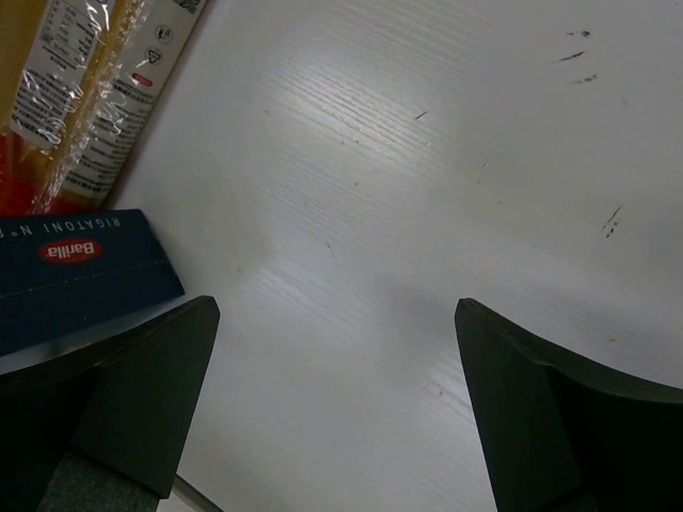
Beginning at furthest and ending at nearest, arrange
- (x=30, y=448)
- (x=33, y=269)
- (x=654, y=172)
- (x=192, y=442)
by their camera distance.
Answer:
(x=192, y=442) > (x=33, y=269) > (x=654, y=172) > (x=30, y=448)

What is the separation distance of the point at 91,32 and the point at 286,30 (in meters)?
0.124

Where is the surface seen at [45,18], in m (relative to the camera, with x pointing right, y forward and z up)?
(-0.193, 0.262, 0.148)

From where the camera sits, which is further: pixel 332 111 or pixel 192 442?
pixel 192 442

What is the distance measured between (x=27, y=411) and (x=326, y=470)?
270 millimetres

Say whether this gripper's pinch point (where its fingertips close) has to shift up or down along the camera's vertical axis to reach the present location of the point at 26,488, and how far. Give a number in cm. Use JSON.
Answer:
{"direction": "down", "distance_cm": 2.0}

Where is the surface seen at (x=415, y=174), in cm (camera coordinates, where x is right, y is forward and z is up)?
(3.8, 24.6, 4.6)

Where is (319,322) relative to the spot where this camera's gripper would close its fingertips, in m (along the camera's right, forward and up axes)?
(-0.015, 0.133, -0.028)

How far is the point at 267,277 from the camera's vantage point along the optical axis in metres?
0.290

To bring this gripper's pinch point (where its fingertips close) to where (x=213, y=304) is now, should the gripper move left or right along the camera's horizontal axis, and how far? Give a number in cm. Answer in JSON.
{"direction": "left", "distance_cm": 4.3}

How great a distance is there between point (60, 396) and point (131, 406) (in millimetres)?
25

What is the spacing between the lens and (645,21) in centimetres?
19.9

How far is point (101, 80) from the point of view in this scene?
0.271m

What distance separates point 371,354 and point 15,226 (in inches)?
8.69

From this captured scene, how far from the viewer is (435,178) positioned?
242 mm

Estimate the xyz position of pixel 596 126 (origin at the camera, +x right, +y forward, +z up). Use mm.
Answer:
(125, 212, 65)

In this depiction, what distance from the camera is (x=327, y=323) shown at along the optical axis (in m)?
0.280

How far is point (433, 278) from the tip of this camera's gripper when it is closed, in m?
0.117

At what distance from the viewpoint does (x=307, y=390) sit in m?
0.294

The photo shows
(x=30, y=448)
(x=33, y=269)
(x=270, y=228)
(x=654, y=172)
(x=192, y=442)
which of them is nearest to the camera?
(x=30, y=448)

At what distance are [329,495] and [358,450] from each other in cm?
4.7

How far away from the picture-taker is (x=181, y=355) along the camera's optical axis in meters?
0.121

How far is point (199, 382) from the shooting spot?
5.33 inches

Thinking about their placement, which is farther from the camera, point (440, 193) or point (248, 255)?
point (248, 255)

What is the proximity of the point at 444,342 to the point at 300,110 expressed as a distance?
0.558 ft

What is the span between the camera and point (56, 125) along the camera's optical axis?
0.281 metres

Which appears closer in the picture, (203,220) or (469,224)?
(469,224)
